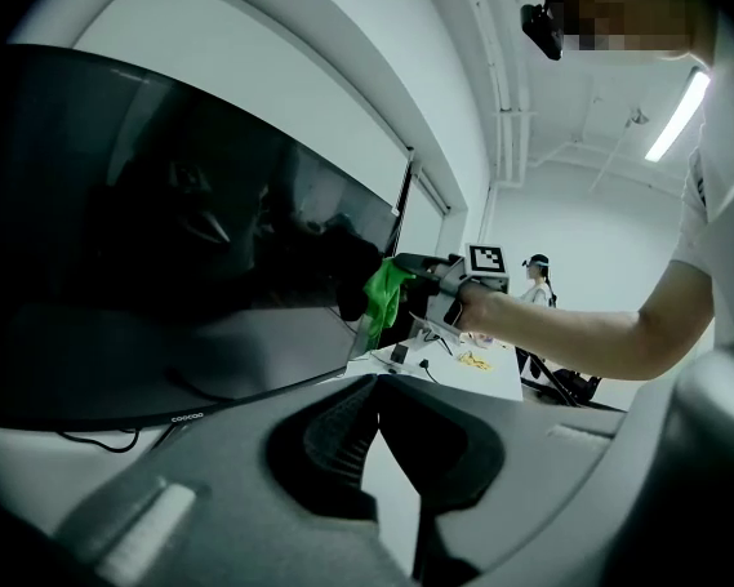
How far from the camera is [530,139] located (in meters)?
1.745

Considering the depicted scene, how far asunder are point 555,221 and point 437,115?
2611mm

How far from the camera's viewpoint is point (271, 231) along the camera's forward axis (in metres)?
0.200

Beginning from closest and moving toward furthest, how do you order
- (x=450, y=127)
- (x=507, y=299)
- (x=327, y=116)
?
(x=507, y=299) → (x=327, y=116) → (x=450, y=127)

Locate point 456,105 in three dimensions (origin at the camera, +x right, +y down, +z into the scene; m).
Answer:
(0.558, -1.203, 0.851)

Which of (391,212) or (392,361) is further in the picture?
(392,361)

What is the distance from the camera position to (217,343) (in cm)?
19.6

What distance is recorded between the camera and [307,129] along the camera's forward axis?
471mm

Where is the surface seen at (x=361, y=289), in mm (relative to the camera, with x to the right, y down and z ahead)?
(-10, -7, 365)

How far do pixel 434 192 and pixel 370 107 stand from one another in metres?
0.827

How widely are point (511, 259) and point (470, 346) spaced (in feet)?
6.338

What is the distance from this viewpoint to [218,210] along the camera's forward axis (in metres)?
0.151

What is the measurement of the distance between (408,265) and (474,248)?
112 millimetres

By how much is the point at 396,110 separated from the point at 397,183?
0.351 m

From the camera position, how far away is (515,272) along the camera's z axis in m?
2.253

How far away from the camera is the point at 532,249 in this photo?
213.4cm

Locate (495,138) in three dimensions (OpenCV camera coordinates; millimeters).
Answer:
(1472, -1772, 1575)

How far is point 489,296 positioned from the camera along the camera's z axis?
0.248 metres

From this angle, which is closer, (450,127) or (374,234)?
(374,234)

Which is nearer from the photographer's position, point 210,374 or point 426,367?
point 210,374

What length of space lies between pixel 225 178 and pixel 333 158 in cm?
56.4

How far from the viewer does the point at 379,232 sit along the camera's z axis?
1.127 feet

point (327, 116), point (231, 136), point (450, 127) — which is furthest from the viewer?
point (450, 127)
